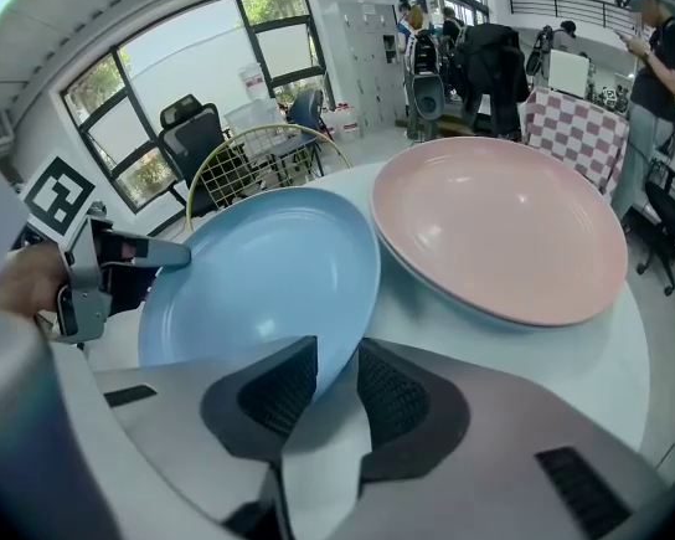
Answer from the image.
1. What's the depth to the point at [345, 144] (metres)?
About 2.13 m.
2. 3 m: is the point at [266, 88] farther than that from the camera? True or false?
False.
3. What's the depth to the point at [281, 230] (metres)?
About 0.17 m.
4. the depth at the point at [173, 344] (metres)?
About 0.14 m.
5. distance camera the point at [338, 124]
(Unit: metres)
About 2.05 m.
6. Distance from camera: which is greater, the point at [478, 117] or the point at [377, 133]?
The point at [377, 133].
